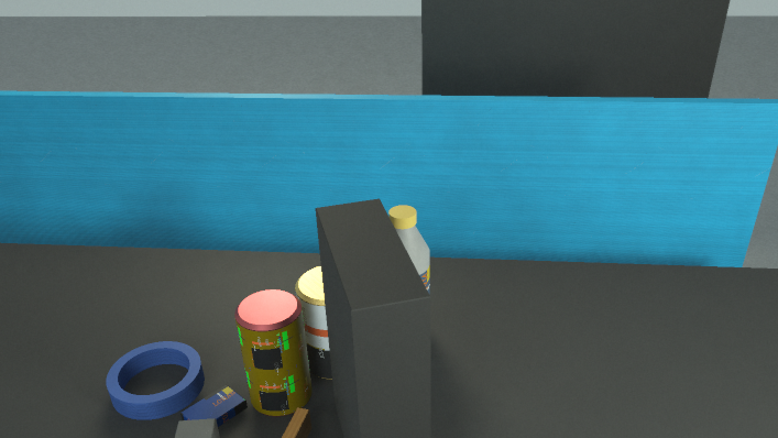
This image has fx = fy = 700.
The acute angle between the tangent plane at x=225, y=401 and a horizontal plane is 0°.
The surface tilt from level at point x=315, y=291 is 0°.
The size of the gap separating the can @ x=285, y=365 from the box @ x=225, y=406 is 0.5 cm.
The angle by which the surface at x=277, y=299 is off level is 0°.
